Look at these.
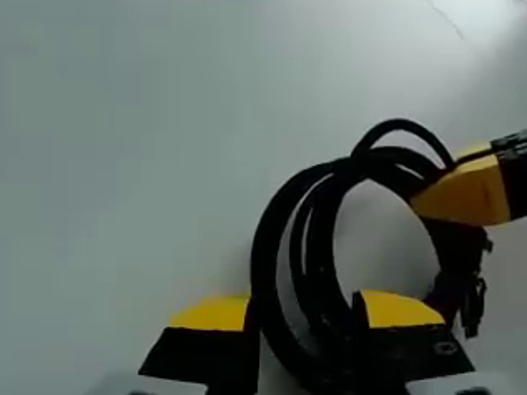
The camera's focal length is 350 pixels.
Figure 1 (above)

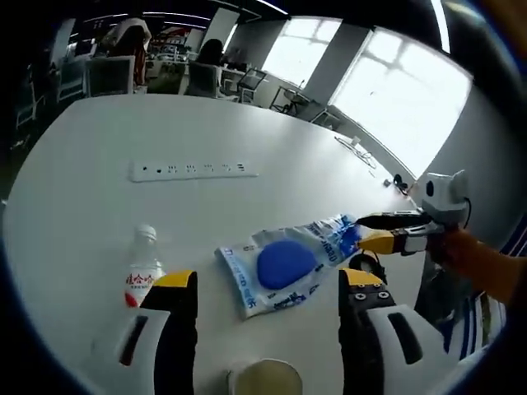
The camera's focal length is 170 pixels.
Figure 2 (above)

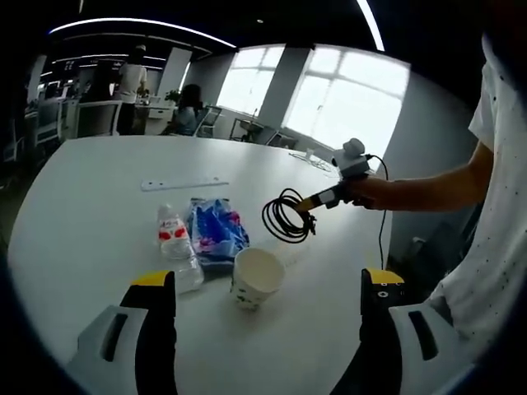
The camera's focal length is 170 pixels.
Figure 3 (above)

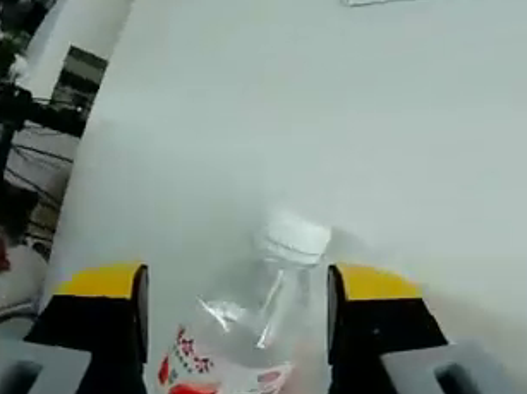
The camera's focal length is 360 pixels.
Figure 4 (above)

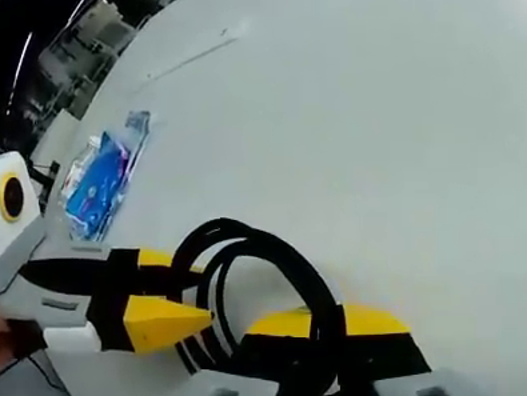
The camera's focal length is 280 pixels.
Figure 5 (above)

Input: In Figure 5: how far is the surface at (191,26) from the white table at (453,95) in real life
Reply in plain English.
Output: ~58.0 cm
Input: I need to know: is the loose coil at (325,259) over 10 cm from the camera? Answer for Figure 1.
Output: Yes
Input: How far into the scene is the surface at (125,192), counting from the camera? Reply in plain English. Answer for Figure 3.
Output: Its depth is about 33.8 cm.
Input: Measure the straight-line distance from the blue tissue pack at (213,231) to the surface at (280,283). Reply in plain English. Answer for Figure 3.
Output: Best guess: 16.2 cm.
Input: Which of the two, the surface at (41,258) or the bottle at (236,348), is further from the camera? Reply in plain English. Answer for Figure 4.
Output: Probably the surface at (41,258).
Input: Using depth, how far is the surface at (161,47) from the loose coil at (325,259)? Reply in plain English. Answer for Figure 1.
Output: Approximately 14.0 cm.
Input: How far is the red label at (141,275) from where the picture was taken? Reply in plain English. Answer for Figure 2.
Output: Roughly 12.9 cm from the viewpoint.
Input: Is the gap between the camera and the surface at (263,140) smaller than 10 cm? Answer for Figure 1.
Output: No
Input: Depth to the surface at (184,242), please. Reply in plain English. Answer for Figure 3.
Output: About 23.8 cm.
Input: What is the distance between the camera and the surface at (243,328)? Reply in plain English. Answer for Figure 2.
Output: Depth: 17.8 cm.
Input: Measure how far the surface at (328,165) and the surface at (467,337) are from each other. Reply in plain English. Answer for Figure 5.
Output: 14.4 cm
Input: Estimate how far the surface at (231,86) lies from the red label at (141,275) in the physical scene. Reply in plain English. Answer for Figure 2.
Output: roughly 339.3 cm
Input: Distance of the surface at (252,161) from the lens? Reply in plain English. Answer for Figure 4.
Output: It's about 23.9 cm away.
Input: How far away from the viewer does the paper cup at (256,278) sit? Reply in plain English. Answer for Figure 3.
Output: Approximately 20.1 cm.
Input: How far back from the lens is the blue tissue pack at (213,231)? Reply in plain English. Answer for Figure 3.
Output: Somewhere near 30.6 cm.
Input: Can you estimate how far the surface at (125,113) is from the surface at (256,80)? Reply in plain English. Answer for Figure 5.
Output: Approximately 34.8 cm.
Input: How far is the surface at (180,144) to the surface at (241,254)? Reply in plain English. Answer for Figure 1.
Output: ~5.7 cm
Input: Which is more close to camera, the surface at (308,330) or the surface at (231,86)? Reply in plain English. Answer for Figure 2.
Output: It's the surface at (308,330).
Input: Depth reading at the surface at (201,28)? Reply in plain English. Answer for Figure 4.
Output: 32.7 cm or so.
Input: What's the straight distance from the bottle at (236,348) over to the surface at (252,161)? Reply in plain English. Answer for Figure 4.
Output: Approximately 12.7 cm.
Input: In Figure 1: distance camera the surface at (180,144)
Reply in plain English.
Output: 15.7 cm.
